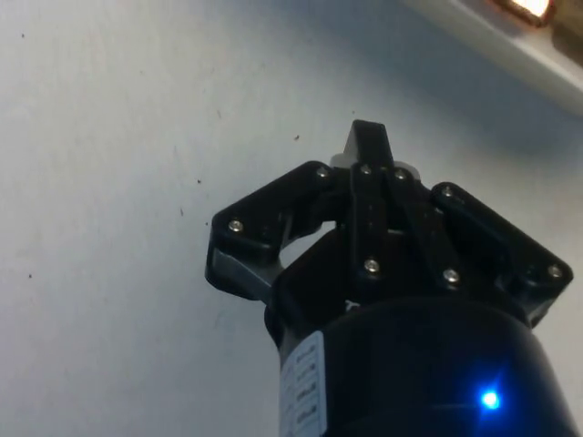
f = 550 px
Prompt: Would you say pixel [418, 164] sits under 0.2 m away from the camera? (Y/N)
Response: N

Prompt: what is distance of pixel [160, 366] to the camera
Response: 0.401 m

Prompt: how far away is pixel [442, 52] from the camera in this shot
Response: 0.355 m

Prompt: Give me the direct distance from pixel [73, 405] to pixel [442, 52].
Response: 0.355 m

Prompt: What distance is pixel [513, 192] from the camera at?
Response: 0.376 m

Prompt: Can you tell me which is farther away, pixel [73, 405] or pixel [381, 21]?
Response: Pixel [73, 405]

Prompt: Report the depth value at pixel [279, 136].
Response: 0.365 m

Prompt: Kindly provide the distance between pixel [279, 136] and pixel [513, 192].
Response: 0.162 m

